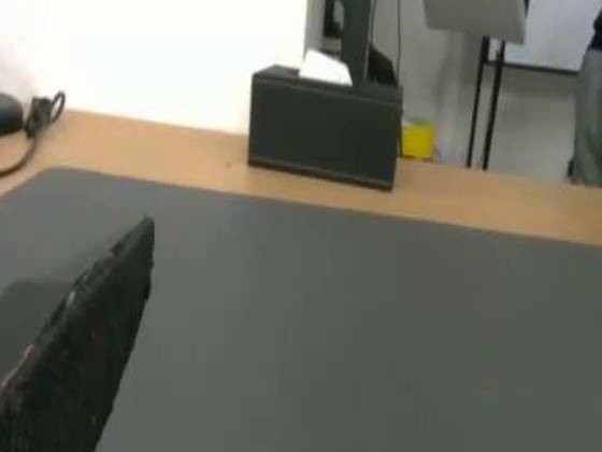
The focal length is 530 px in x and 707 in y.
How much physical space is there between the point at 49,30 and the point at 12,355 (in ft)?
2.88

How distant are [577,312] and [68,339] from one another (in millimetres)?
442

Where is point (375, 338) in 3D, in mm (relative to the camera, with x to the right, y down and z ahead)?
(54, 59, 369)

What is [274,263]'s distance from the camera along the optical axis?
46.1cm

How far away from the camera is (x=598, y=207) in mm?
727

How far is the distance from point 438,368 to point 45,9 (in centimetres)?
76.7

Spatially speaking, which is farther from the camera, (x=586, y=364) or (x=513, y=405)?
(x=586, y=364)

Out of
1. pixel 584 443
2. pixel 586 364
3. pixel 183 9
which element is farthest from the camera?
pixel 183 9

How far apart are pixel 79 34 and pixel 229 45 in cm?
24.1

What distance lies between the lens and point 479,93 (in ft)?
8.34

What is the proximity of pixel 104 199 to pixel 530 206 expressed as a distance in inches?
21.18

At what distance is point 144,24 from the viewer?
825 mm

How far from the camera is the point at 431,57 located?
2.71 m

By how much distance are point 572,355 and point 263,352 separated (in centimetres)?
22.6

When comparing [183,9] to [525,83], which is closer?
[183,9]

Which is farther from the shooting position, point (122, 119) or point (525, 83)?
point (525, 83)

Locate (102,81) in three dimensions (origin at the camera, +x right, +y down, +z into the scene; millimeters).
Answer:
(-318, -175, 853)

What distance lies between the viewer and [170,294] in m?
0.39

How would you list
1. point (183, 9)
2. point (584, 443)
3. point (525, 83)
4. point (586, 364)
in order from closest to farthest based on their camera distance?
point (584, 443)
point (586, 364)
point (183, 9)
point (525, 83)

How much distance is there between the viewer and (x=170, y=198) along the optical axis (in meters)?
0.57

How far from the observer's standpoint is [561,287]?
1.560 feet

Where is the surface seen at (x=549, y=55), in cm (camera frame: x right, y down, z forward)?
(118.7, -60.9, 241.2)

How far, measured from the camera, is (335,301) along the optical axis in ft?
1.34
